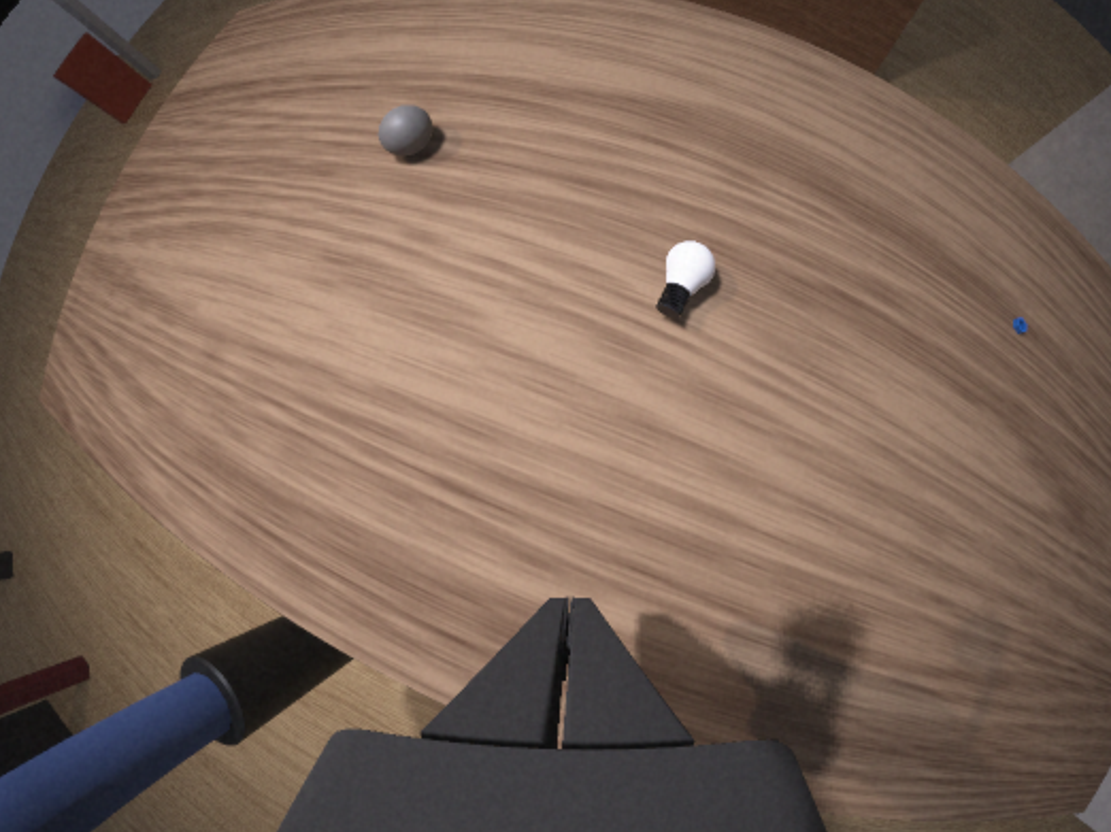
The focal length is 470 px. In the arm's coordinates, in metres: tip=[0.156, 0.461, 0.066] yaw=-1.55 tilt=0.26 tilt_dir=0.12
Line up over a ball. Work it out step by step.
Ball: pixel (405, 130)
Going straight down, the gripper lands at: (585, 559)
Error right in the picture: about -0.129 m
Error up in the picture: about 0.303 m
Picture right, in the arm's axes = (cos(yaw), sin(yaw)) = (cos(-1.55), sin(-1.55)) = (0.021, -1.000)
Picture up, in the arm's axes = (-sin(yaw), cos(yaw)) = (1.000, 0.021)
Move = error right * picture right + error up * picture up = -0.129 * (0.021, -1.000) + 0.303 * (1.000, 0.021) = (0.300, 0.135) m
Goal = tip + move = (0.156, 0.461) + (0.300, 0.135) = (0.456, 0.596) m
Length of the move = sqrt(0.300^2 + 0.135^2) = 0.329 m
Already lined up (within 0.02 m)? 0.329 >= 0.02, so no
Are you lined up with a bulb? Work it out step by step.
Bulb: pixel (684, 275)
Going straight down, the gripper lands at: (585, 559)
Error right in the picture: about 0.061 m
Error up in the picture: about 0.172 m
Picture right, in the arm's axes = (cos(yaw), sin(yaw)) = (cos(-1.55), sin(-1.55)) = (0.021, -1.000)
Picture up, in the arm's axes = (-sin(yaw), cos(yaw)) = (1.000, 0.021)
Move = error right * picture right + error up * picture up = 0.061 * (0.021, -1.000) + 0.172 * (1.000, 0.021) = (0.173, -0.057) m
Goal = tip + move = (0.156, 0.461) + (0.173, -0.057) = (0.329, 0.404) m
Length of the move = sqrt(0.173^2 + (-0.057)^2) = 0.182 m
Lined up (within 0.02 m)? 0.182 >= 0.02, so no
